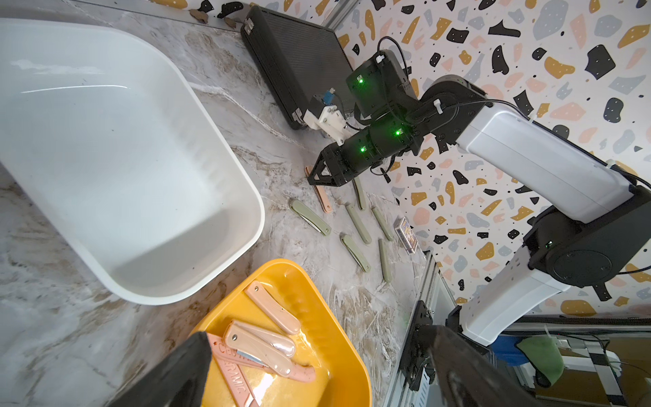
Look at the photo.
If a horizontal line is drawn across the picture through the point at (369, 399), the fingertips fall above it.
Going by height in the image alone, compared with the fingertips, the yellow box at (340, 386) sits lower.
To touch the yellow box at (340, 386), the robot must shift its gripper 1.1 inches right, 10.7 inches down and 5.0 inches forward.
